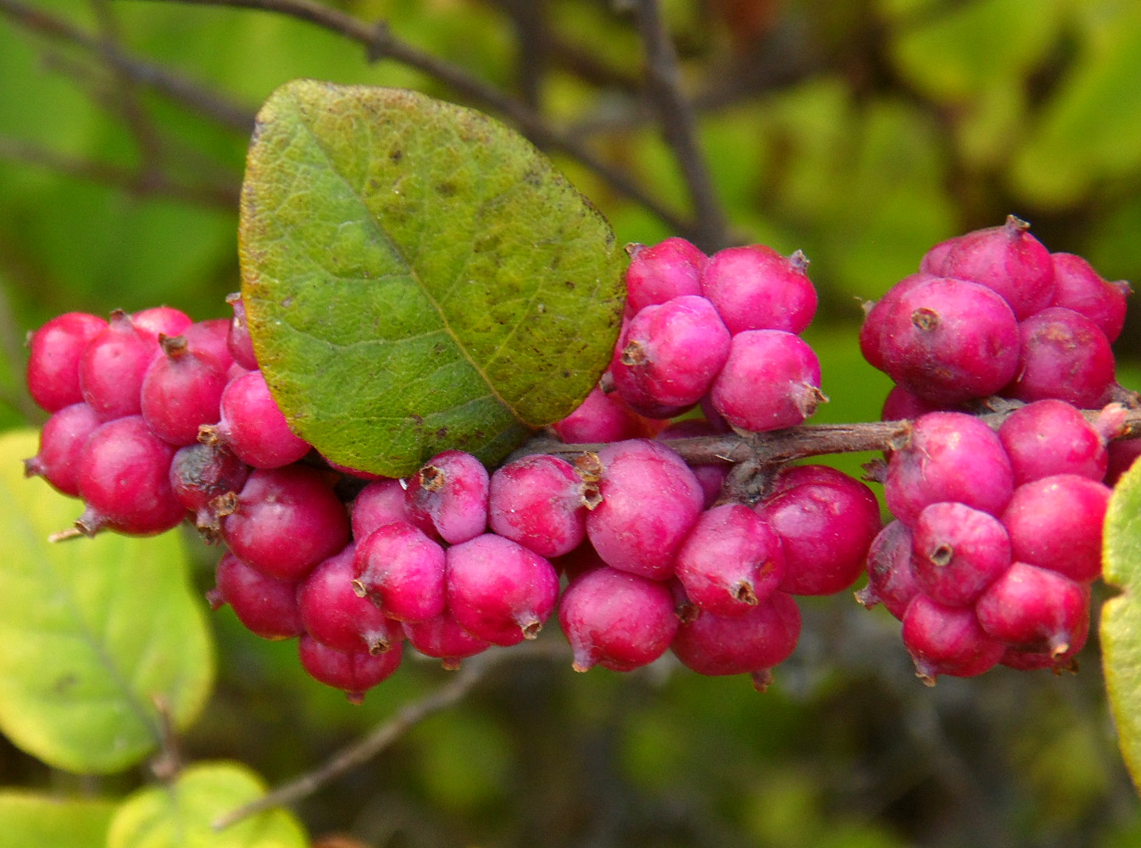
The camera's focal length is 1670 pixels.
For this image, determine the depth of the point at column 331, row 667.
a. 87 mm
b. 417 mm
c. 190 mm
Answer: a
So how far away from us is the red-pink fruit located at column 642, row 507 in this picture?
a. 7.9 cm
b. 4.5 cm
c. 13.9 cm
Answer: a
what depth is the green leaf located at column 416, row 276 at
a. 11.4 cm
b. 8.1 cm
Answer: b
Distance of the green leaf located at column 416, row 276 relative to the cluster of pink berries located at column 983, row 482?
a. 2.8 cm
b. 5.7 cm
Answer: a
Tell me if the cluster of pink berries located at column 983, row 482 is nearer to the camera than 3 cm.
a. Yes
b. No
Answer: b
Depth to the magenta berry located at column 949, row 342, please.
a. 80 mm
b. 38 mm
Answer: a
